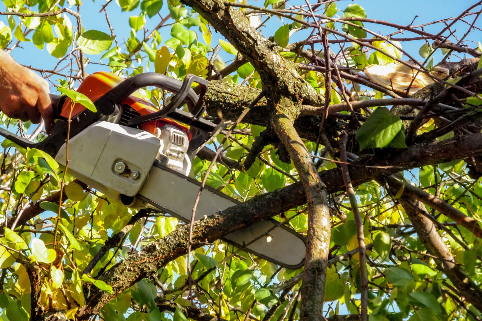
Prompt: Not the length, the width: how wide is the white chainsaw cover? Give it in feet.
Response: 0.7 feet

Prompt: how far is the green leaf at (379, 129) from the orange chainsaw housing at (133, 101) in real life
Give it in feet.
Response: 1.8 feet

